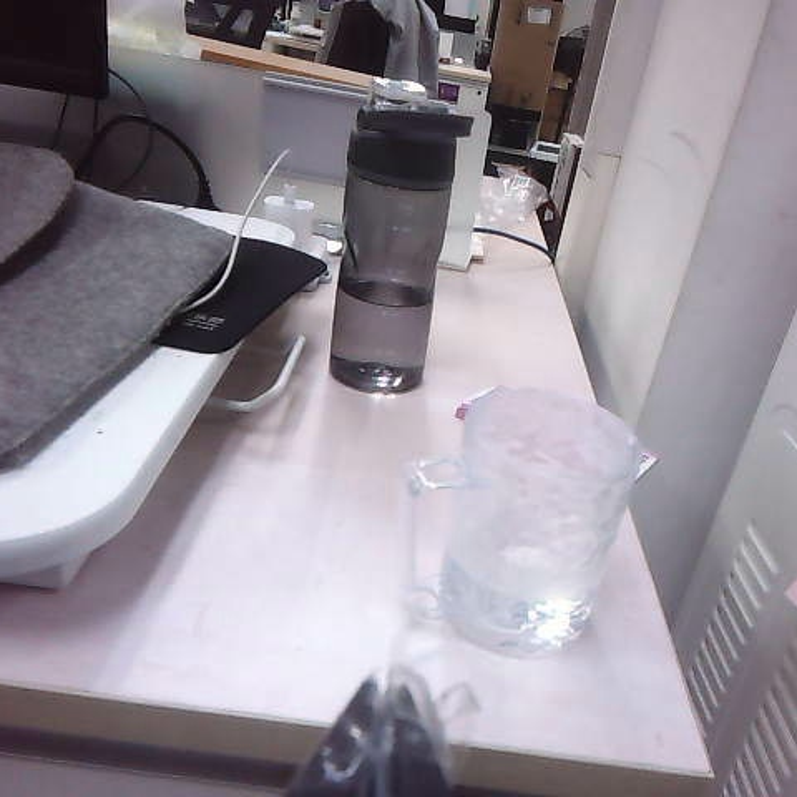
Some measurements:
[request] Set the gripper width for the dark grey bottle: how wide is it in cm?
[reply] Roughly 6.5 cm.
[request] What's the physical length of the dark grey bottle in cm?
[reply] Probably 19.6 cm.
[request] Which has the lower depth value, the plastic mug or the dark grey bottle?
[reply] The plastic mug is nearer the lens.
